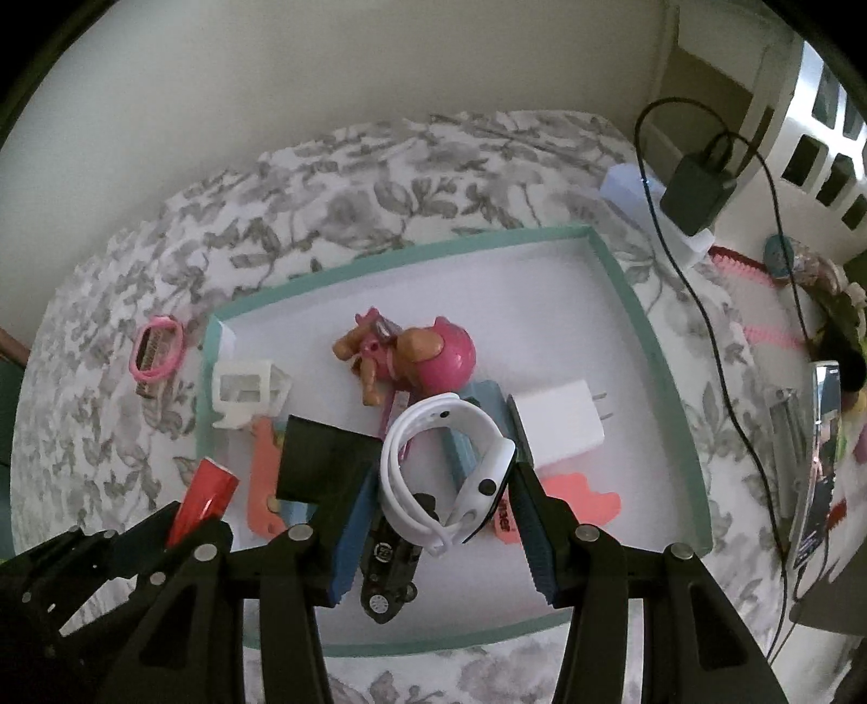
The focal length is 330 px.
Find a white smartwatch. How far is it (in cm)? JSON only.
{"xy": [480, 495], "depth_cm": 10.6}
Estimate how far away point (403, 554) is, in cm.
14.3
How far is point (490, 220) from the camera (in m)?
0.25
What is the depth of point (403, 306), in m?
0.22
